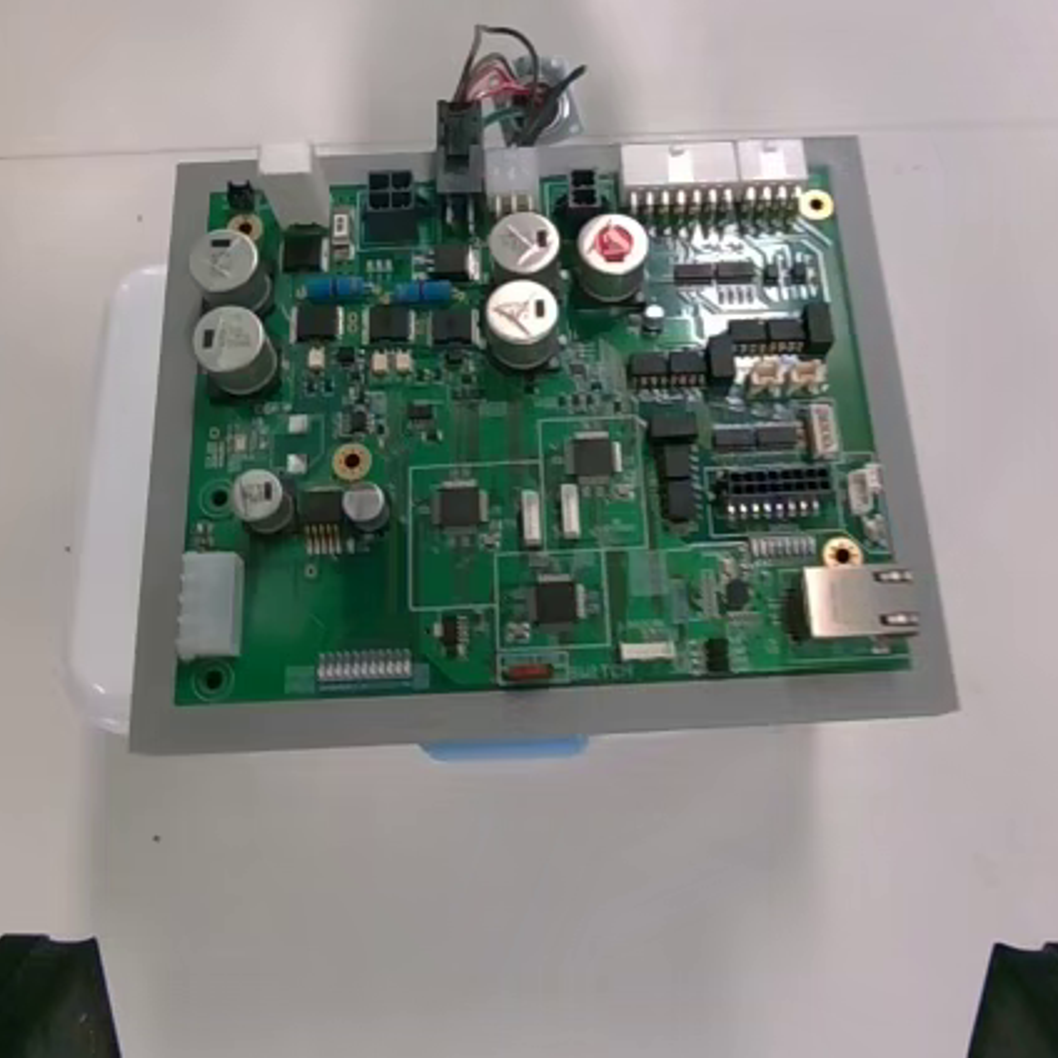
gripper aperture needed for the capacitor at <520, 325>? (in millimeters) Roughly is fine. 18
